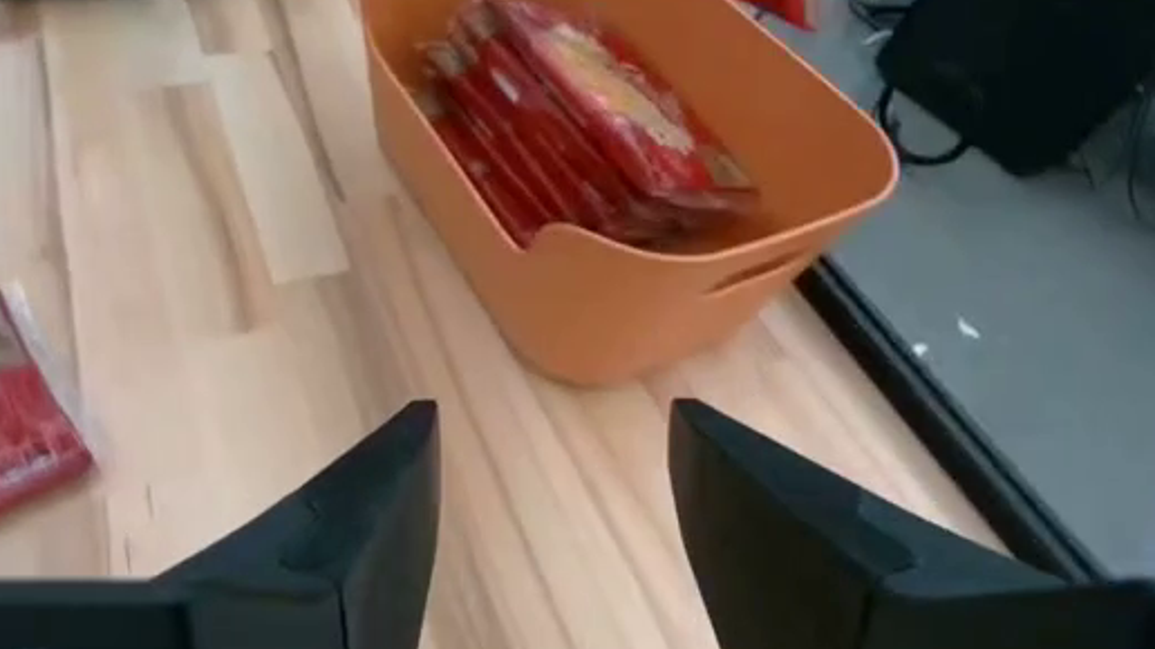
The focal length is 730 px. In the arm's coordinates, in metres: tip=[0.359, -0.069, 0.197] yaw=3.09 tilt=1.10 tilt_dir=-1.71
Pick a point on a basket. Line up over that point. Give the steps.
Basket: at (645, 287)
Where the gripper would land: below the picture
Gap right in the picture ≈ 0.066 m
Gap up in the picture ≈ 0.134 m
Picture right, in the arm's axes = (cos(yaw), sin(yaw)) = (cos(3.09), sin(3.09)) = (-0.999, 0.052)
Picture up, in the arm's axes = (-sin(yaw), cos(yaw)) = (-0.052, -0.999)
Move = gap right × picture right + gap up × picture up = 0.066 × (-0.999, 0.052) + 0.134 × (-0.052, -0.999) = (-0.073, -0.130) m
Target = tip + move = (0.359, -0.069) + (-0.073, -0.130) = (0.286, -0.199) m
Distance to move = √((-0.073)² + (-0.130)²) = 0.149 m
Already lined up (within 0.02 m)? 0.149 ≥ 0.02, so no
